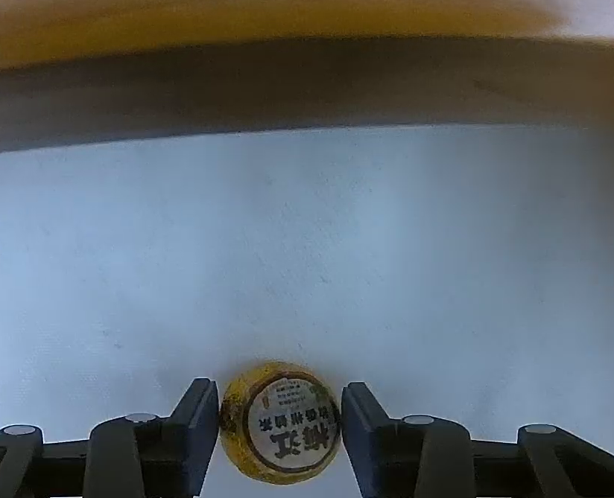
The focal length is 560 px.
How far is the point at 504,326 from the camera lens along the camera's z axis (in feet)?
0.502

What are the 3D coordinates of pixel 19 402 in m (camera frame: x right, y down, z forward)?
(-0.092, 0.049, 0.157)

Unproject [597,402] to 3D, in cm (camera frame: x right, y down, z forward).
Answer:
(8.9, 4.6, 15.0)

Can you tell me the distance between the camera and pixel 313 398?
132 millimetres

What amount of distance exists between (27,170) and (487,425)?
0.159 meters

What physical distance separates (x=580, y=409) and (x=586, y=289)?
37 millimetres

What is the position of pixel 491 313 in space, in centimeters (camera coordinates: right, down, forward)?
(5.3, 1.8, 15.3)

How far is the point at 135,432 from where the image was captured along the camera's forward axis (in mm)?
93

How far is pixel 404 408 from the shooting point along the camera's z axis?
0.155 m

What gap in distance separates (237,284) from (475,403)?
7.8 centimetres

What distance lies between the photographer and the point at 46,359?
0.516ft

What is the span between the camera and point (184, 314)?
0.157 meters

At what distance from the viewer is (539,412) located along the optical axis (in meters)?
0.152

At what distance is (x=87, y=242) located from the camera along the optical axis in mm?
157

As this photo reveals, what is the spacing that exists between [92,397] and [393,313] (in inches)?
3.69

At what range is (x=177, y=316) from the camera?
157 millimetres

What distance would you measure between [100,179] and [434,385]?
0.114 meters
